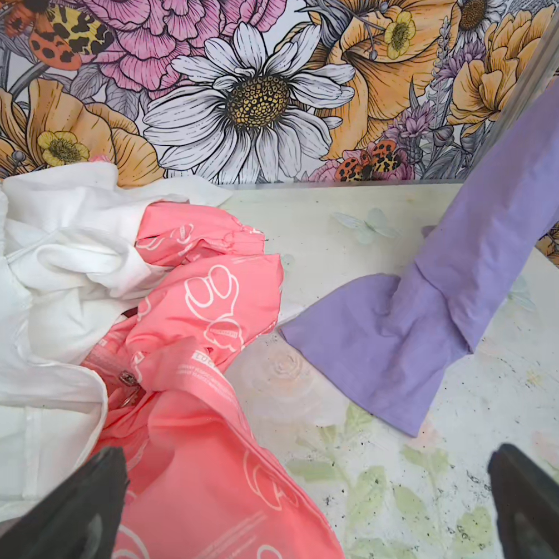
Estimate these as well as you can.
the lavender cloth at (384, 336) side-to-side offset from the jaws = 3.9 in right
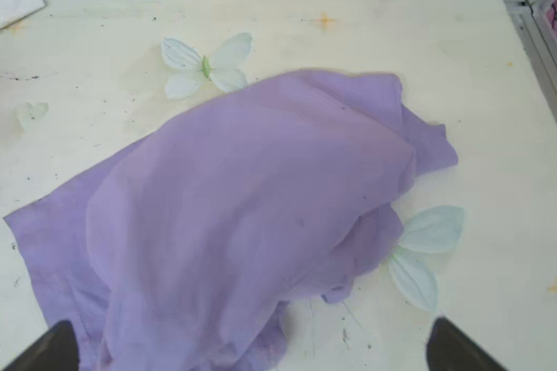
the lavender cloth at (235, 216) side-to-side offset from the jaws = 0.3 in left
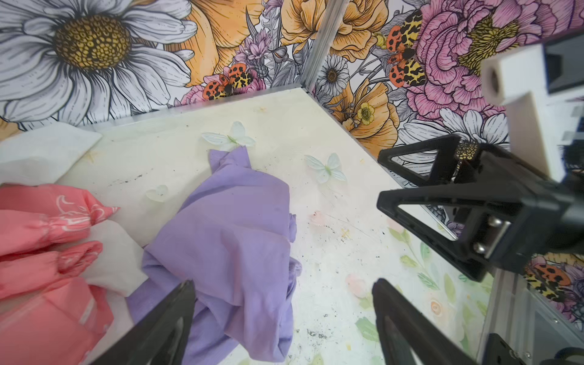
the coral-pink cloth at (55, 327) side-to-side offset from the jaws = 6.0 in left
